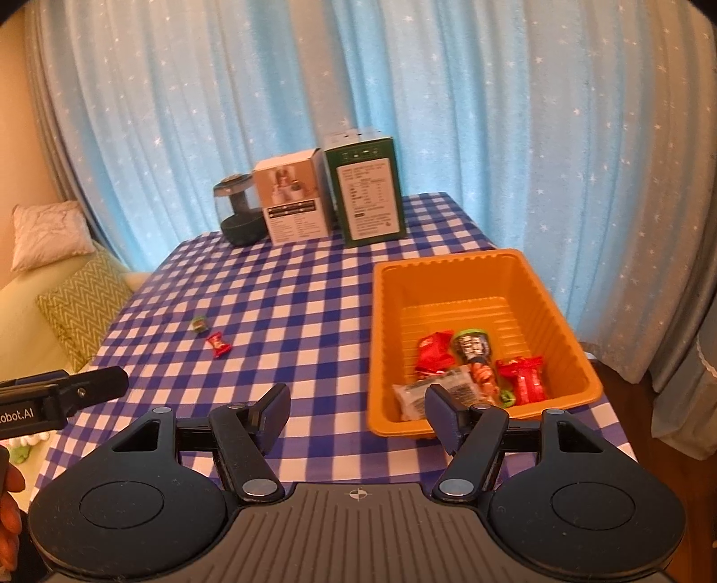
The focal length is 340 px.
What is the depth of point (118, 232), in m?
1.29
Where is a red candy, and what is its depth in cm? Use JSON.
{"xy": [521, 371], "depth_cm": 31.8}
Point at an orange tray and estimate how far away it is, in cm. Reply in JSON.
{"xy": [494, 292], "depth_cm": 46.8}
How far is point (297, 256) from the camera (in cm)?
68.4
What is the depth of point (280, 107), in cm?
86.5
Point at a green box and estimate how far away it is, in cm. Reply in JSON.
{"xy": [362, 168], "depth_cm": 57.4}
